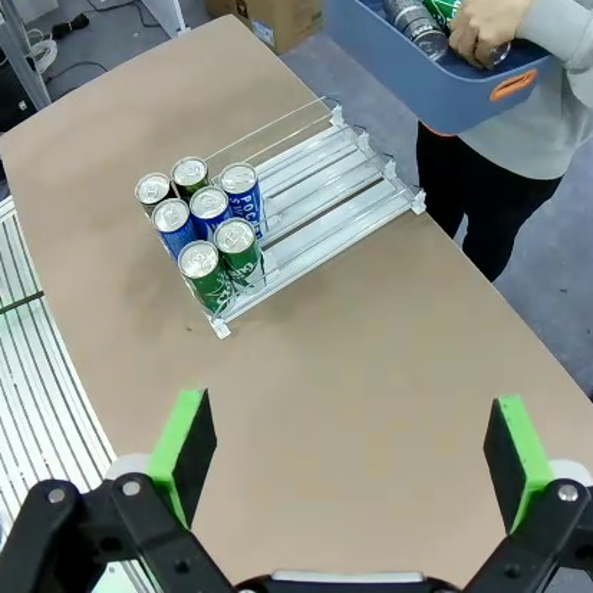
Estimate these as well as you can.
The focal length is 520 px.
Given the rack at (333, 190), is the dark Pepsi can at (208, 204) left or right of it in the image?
left
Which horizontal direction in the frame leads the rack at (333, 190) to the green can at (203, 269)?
left
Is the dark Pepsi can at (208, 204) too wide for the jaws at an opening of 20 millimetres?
Yes
